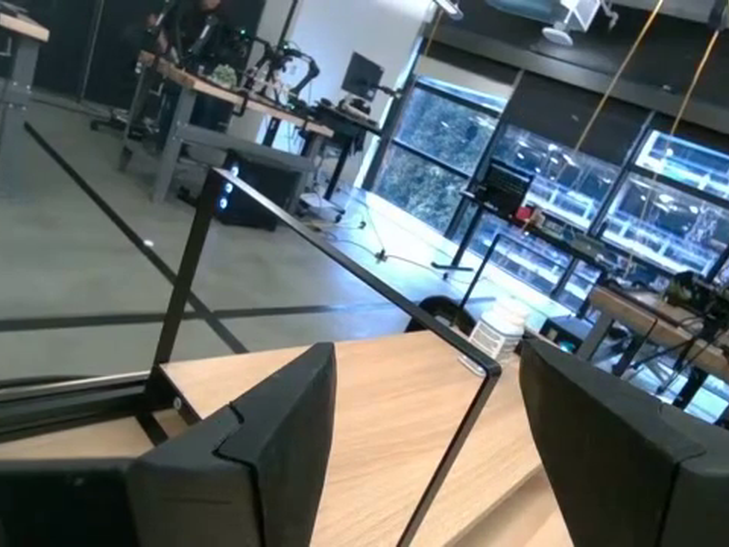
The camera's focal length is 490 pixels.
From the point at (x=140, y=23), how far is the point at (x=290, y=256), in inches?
approx 78.3 inches

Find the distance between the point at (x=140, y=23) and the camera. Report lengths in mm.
3501 millimeters from the camera.

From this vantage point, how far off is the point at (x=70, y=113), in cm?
Close to 377.6 centimeters.

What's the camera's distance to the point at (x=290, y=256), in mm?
The depth is 3232 millimeters.

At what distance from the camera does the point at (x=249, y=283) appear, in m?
That's 2.649 meters.

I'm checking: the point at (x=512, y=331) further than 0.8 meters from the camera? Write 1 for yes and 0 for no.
0

